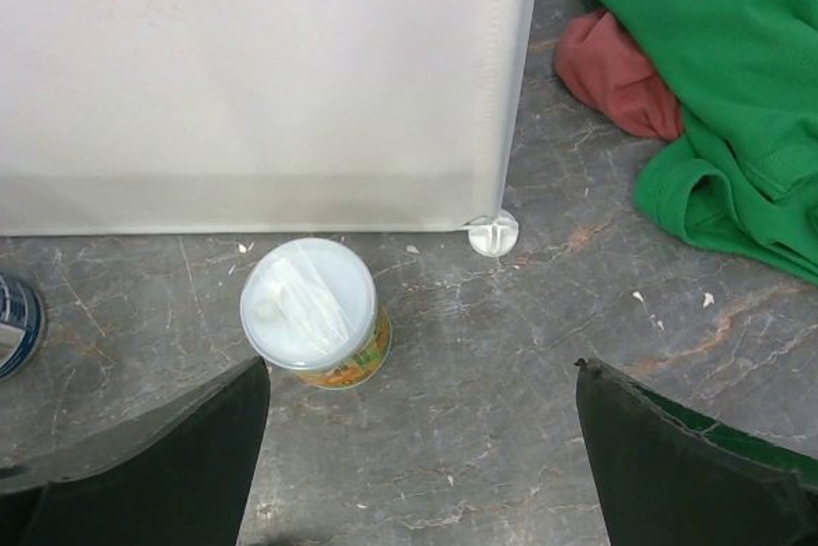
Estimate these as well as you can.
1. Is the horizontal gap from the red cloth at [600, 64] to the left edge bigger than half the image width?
yes
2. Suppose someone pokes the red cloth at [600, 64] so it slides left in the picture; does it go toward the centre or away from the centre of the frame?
toward the centre
